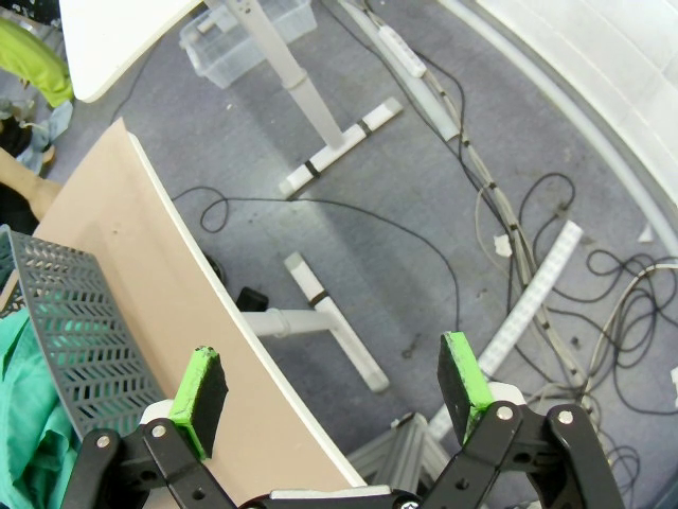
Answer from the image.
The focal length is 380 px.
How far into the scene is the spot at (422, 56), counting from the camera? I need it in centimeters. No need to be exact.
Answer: The spot at (422, 56) sits about 124 centimeters away.
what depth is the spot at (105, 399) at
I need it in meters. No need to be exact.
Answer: I'd say 0.27 meters.
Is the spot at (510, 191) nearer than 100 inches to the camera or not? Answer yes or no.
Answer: yes
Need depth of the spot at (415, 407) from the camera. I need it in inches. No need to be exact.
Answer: About 44 inches from the camera.
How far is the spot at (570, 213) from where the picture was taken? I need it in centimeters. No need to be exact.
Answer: I'd estimate 105 centimeters.
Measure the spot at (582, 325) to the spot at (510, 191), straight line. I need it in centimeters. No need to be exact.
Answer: 47 centimeters
